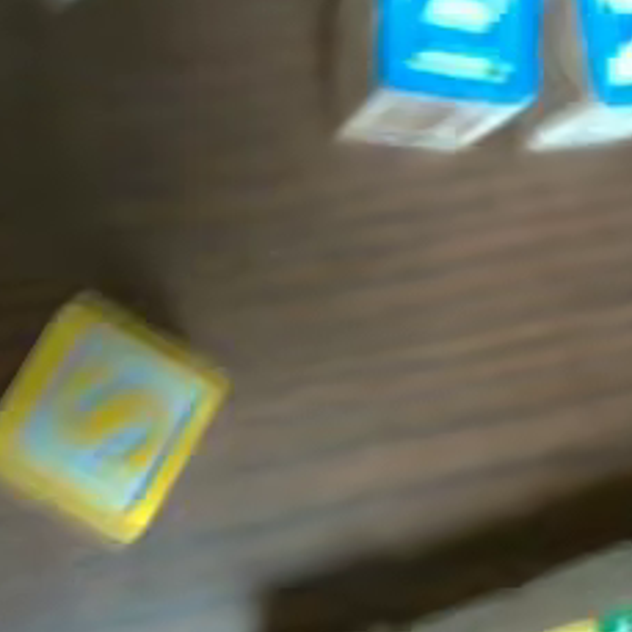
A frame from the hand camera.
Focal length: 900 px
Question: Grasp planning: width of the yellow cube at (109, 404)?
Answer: approximately 3.0 cm

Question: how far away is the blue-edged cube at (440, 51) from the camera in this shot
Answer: approximately 16.2 cm

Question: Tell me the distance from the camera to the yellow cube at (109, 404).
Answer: approximately 14.7 cm

